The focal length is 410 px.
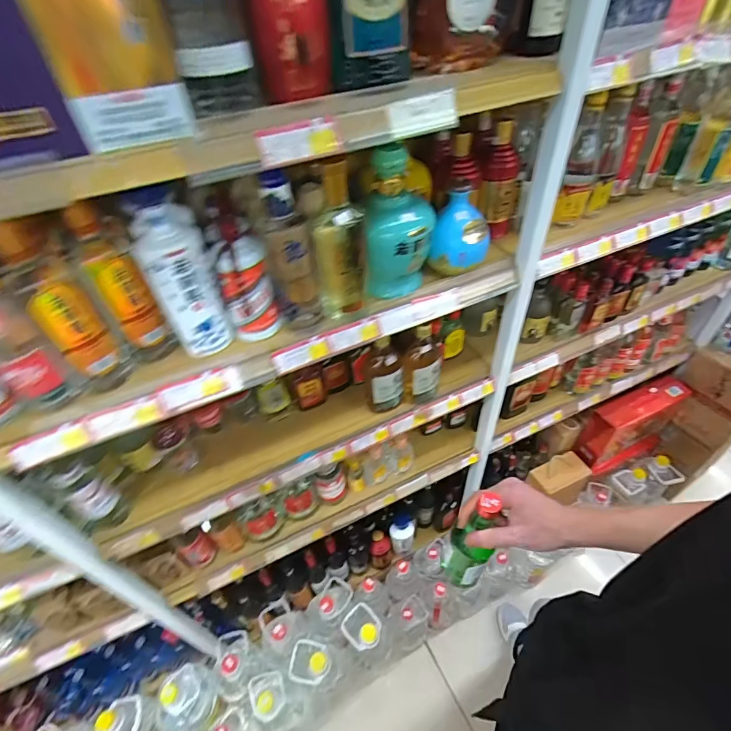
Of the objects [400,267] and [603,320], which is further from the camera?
[603,320]

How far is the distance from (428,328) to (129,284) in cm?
49.9

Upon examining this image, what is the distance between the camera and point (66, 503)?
68.5cm

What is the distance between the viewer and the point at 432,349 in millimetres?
824

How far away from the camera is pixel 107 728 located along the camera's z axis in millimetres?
1046

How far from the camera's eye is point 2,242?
0.445 meters

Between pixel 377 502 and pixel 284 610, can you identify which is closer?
pixel 377 502

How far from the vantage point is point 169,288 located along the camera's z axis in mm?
542

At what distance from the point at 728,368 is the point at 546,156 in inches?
43.60

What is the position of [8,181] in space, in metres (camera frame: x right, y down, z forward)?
(-0.314, -0.162, 0.362)

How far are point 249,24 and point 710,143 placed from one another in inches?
33.61

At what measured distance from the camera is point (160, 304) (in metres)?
0.568

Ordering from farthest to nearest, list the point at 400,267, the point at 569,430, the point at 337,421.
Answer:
the point at 569,430, the point at 337,421, the point at 400,267

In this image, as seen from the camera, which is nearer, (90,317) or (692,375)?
(90,317)

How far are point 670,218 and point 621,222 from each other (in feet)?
0.314

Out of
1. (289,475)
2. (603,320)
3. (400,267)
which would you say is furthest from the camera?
(603,320)

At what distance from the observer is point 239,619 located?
127.8 centimetres

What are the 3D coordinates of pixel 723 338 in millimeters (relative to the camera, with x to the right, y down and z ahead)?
(1145, -85, 1313)

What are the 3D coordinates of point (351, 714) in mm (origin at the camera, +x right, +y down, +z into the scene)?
(-43, 1089, 1285)

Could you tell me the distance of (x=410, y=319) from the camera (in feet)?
2.312

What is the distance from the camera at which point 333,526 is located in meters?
1.065

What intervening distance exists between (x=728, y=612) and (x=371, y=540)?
3.887 ft

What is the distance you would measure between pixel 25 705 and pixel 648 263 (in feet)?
6.510
